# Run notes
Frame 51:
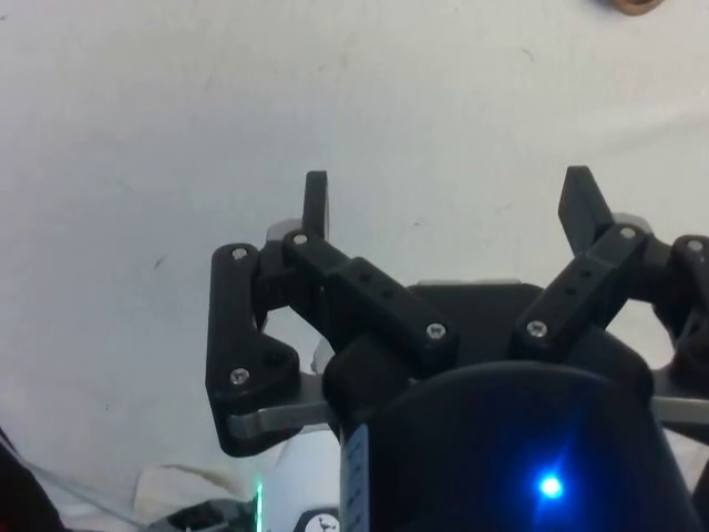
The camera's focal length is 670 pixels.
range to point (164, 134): 20.3 inches
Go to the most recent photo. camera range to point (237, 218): 22.5 inches
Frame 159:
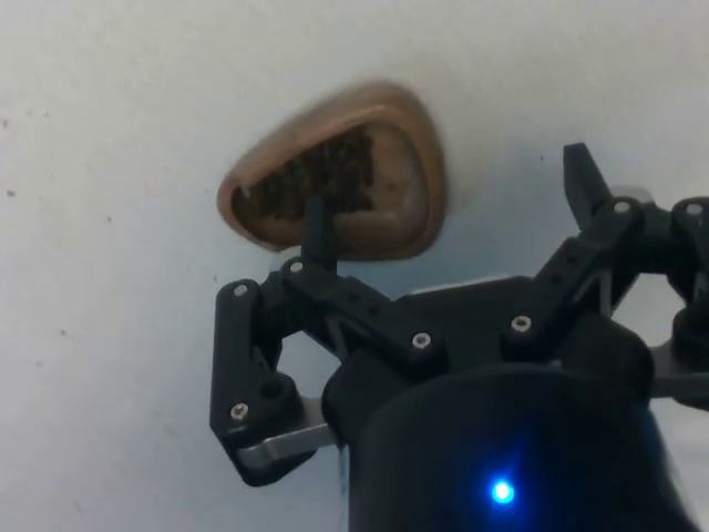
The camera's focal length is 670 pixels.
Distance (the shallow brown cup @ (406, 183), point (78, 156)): 5.6 inches
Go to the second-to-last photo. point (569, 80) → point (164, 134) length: 12.1 inches
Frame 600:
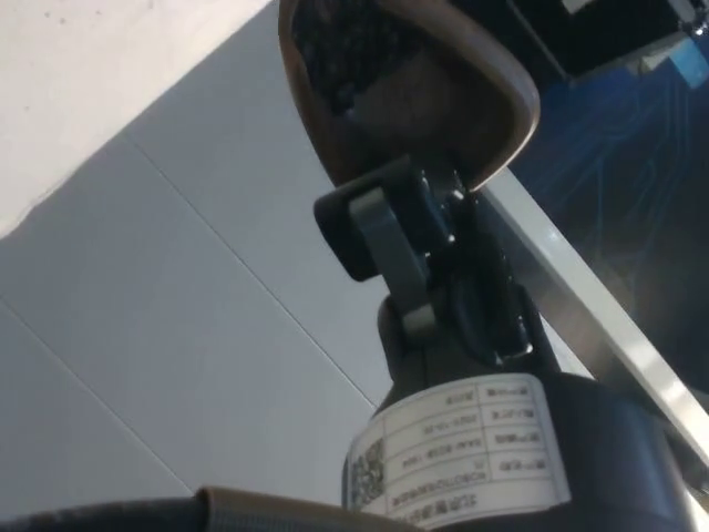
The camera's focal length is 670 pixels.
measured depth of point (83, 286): 55.3 inches
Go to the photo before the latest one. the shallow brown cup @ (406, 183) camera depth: 11.5 inches
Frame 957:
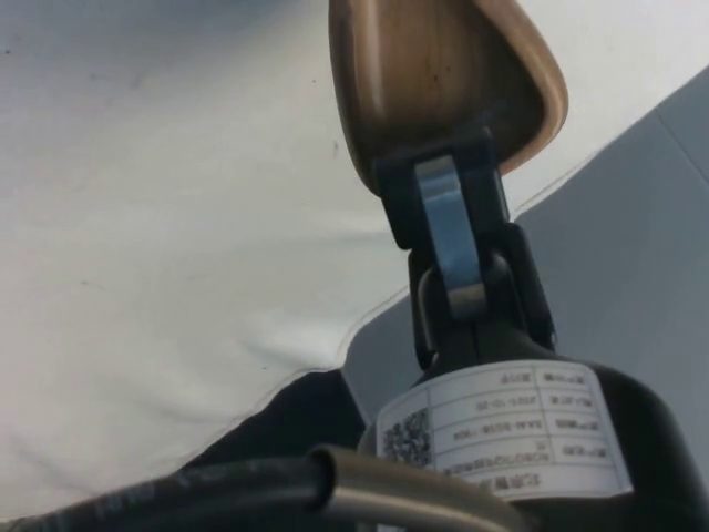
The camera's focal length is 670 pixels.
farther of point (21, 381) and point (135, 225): point (21, 381)
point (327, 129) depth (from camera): 14.5 inches
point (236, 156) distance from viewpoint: 13.9 inches
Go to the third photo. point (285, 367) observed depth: 57.4 inches
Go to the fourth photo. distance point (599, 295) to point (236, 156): 38.7 inches
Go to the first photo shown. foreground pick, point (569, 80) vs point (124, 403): point (569, 80)
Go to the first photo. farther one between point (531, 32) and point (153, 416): point (153, 416)
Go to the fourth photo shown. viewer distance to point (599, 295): 47.2 inches
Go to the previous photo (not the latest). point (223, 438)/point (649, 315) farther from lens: point (649, 315)
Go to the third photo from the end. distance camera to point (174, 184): 11.8 inches
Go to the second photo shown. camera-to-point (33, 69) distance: 10.5 inches
